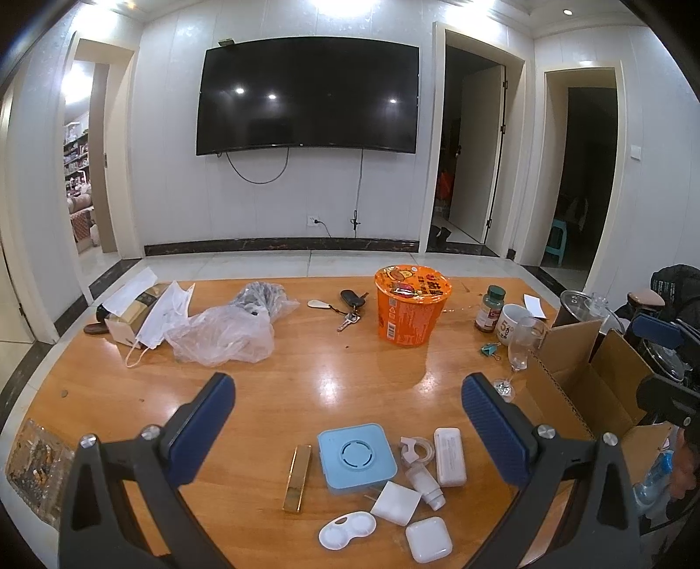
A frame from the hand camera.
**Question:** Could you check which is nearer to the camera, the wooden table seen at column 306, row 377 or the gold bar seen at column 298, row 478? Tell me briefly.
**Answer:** The gold bar is closest.

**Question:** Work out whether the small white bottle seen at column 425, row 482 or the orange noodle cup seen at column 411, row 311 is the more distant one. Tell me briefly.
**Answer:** The farther one is the orange noodle cup.

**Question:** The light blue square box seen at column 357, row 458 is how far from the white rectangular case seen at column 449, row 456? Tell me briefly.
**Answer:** Just about 114 mm.

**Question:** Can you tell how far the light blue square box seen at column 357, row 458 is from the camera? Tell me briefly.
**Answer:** About 261 mm from the camera.

